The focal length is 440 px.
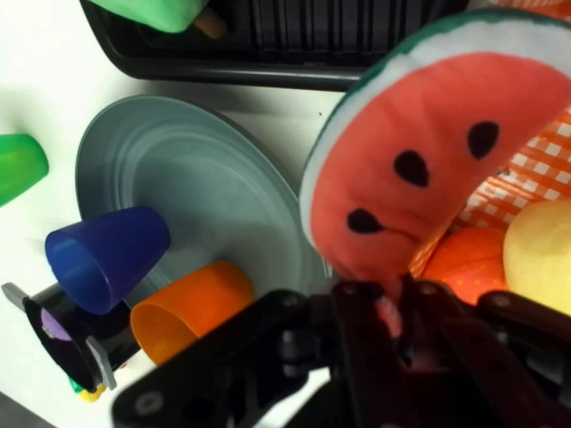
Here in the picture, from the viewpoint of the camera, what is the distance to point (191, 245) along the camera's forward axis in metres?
0.391

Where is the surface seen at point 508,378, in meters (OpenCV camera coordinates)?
(0.043, 0.032, 0.084)

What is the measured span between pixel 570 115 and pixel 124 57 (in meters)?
0.273

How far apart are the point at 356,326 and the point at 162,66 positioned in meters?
0.250

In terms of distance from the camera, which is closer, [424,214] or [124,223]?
[424,214]

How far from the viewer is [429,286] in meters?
0.128

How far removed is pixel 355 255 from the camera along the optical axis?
0.431 feet

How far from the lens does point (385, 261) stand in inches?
5.14

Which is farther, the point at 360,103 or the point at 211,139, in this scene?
the point at 211,139

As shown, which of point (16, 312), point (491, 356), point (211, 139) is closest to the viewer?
point (491, 356)

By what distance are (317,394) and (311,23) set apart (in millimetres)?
223

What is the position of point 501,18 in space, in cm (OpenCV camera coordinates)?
(5.0, -4.5, 10.2)

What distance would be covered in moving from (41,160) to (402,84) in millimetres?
450

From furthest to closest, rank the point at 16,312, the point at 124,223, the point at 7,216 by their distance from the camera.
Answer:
the point at 16,312 → the point at 7,216 → the point at 124,223

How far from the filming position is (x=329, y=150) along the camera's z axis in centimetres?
12.0

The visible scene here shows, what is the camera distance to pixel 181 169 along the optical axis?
0.357 m

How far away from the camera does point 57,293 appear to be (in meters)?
0.427

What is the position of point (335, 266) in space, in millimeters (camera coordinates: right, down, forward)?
(16, 17, 138)

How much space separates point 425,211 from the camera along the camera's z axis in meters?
0.123

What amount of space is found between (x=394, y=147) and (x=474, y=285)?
117mm

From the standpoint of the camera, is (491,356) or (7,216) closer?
(491,356)

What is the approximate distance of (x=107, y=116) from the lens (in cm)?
33.4

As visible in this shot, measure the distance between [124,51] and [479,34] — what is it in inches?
10.62
